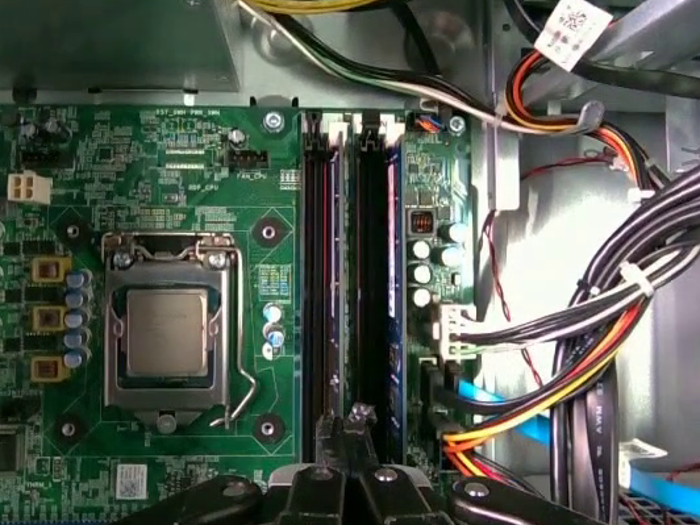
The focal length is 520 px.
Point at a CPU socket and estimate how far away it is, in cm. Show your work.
Position in the image: (169, 279)
Opposite edges: (171, 232), (173, 430)
Span in the image = sqrt((173 - 171)**2 + (430 - 232)**2) = 198 px
Real span ~ 7.4 cm
Depth = focal length * real span / span in the image = 520 * 7.4 / 198 = 19.4 cm
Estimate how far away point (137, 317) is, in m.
0.193
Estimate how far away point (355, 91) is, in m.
0.215
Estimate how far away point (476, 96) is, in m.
0.219
